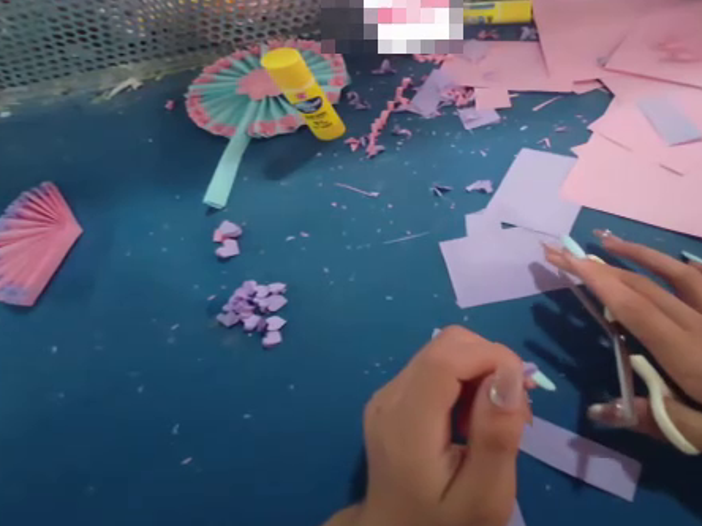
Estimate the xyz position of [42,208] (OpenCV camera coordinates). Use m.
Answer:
(-0.230, -0.059, 0.402)

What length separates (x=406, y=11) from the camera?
0.36 meters

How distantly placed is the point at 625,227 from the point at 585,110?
120mm

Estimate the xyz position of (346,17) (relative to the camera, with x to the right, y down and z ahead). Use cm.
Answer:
(-0.7, -25.6, 34.8)

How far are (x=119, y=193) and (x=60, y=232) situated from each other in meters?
0.05

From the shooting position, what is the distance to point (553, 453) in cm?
25.2

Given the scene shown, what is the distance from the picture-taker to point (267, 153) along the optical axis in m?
0.38

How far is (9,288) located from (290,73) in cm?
26.8

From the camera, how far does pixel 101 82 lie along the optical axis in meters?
0.47

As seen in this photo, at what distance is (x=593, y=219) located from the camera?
0.29 meters

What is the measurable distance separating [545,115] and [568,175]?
0.07m

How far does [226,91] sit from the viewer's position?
1.325 ft

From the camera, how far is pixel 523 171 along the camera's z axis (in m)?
0.31

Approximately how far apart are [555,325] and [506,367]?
4.33 inches

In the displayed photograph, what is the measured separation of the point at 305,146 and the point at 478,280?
0.19 metres

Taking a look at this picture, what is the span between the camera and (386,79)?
37.7 cm

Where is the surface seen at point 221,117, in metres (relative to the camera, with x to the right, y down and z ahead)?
(-0.106, -0.158, 0.397)

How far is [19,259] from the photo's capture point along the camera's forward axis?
0.39 metres
